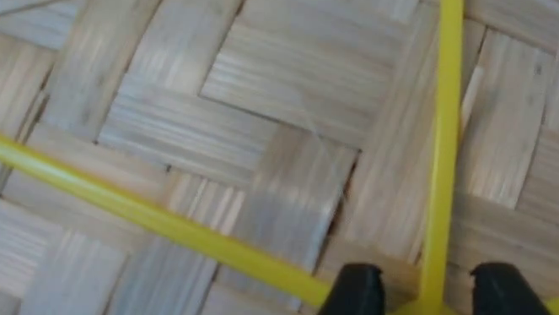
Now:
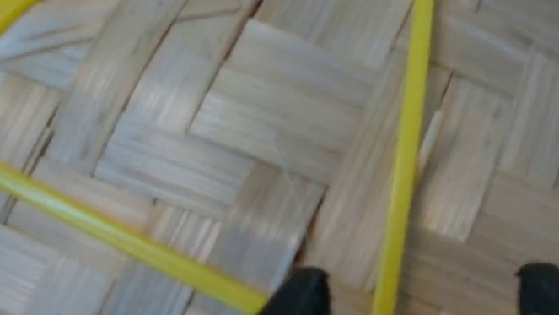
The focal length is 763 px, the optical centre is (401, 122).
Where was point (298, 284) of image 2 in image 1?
on the gripper
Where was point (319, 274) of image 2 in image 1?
on the gripper
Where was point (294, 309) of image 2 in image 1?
on the gripper
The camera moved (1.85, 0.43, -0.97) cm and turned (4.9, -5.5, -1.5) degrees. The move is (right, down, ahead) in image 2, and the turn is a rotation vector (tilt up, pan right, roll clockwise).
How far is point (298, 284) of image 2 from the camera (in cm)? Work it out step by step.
Same point in image 1: it moves with the camera, so can't triangulate
Estimated depth: about 10.7 cm
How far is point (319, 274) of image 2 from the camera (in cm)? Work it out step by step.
Same point in image 1: it moves with the camera, so can't triangulate
Estimated depth: about 11.3 cm
